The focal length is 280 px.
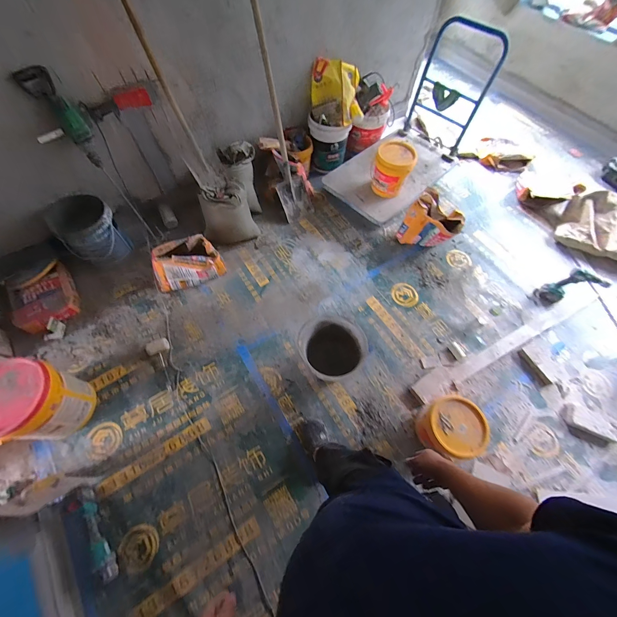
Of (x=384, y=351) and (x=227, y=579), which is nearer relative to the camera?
(x=227, y=579)

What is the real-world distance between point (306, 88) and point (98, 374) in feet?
6.951

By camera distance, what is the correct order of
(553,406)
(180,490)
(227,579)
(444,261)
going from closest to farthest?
(227,579) < (180,490) < (553,406) < (444,261)

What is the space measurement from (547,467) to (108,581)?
6.393 ft

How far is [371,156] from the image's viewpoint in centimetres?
196.2

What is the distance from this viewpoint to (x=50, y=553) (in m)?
1.083

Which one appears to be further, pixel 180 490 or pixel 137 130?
pixel 137 130

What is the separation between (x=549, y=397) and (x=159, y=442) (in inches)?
78.87

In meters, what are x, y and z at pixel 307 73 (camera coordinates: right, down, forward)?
(-0.004, -1.508, 1.795)

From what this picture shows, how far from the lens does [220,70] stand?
4.957ft

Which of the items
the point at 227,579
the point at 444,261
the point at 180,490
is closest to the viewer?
the point at 227,579

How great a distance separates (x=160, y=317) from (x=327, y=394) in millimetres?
1059

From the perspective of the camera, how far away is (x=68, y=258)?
1.651m

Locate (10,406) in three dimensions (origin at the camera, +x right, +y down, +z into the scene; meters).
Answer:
(-1.162, 0.380, 1.091)

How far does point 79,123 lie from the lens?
4.382 ft

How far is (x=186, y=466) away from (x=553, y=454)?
1.762 metres

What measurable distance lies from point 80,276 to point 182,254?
68.5cm

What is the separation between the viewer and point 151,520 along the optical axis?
3.914 feet

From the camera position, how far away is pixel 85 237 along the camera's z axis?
152.4cm

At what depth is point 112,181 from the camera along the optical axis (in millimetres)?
1565

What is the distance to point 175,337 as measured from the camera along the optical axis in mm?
1585

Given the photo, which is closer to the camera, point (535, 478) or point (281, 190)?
point (535, 478)

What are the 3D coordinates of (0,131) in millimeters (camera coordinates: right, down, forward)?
(-1382, -797, 1260)
